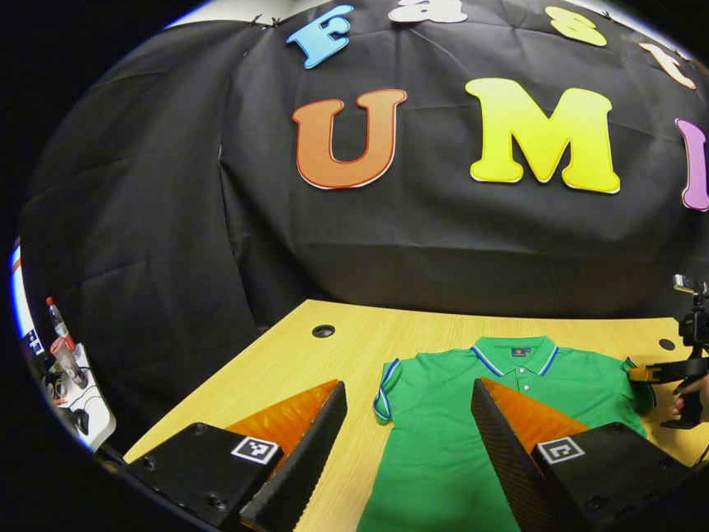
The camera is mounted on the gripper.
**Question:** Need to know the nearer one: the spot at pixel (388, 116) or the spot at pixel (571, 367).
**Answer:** That's the spot at pixel (571, 367).

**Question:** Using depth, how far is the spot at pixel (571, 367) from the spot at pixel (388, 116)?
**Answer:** Straight line: 709 millimeters.

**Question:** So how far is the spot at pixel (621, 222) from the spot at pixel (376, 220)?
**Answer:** I get 574 millimeters.

